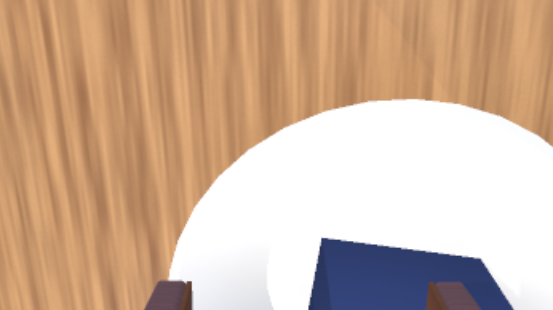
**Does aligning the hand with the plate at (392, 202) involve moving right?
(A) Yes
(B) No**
(A) Yes

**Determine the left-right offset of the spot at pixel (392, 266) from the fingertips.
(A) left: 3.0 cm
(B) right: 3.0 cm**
(B) right: 3.0 cm

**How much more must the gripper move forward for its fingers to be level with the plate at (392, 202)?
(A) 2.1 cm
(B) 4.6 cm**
(B) 4.6 cm

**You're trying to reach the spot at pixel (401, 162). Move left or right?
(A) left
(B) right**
(B) right

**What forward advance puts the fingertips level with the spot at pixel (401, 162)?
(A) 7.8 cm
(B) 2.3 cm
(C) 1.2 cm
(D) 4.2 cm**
(D) 4.2 cm

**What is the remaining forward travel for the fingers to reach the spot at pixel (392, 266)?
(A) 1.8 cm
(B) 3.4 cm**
(B) 3.4 cm

